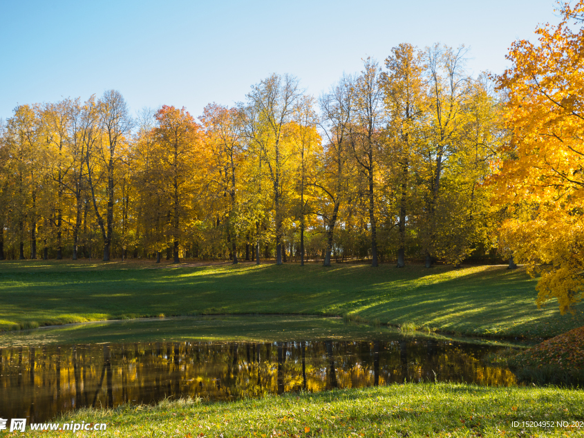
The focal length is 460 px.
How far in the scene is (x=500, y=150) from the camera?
46.3 ft

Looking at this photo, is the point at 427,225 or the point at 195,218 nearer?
the point at 427,225

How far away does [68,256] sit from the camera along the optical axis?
58084 millimetres

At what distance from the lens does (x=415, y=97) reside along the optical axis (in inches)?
1380

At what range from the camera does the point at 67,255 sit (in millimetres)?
58220

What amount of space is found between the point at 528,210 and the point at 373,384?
67.3ft

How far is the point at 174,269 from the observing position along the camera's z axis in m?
40.5

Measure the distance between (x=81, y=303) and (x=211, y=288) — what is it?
27.9 feet

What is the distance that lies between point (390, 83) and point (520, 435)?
33.1 metres

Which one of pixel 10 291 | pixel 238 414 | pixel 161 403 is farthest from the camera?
pixel 10 291

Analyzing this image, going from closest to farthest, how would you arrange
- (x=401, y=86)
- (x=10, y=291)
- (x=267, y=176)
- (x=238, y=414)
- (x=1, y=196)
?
(x=238, y=414) → (x=10, y=291) → (x=401, y=86) → (x=267, y=176) → (x=1, y=196)

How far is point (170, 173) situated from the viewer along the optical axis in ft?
137

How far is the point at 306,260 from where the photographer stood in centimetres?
4692

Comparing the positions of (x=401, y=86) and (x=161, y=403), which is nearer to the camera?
(x=161, y=403)

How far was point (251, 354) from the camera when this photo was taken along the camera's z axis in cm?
1494

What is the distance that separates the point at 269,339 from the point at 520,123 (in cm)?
1149

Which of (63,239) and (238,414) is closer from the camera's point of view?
(238,414)

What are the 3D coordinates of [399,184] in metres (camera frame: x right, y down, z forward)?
(8.21, -2.66, 34.57)

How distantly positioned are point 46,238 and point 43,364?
36.9 metres

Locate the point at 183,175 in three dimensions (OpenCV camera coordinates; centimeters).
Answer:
(-997, -405, 4289)

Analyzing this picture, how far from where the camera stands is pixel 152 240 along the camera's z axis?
42.0m

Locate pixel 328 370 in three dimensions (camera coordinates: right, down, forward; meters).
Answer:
(1.00, 4.13, 12.47)

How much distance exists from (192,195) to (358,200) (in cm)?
1652
